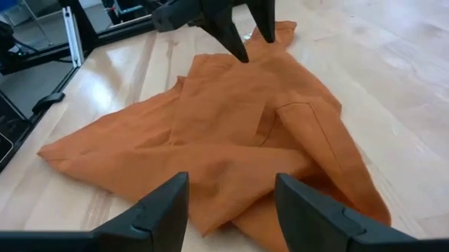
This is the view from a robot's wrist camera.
The side-to-side move that centers the gripper on the cloth @ (243, 124) is 2.5 centimeters right.
For the fingertips to be even with the cloth @ (243, 124), the arm must advance 16.0 centimeters.
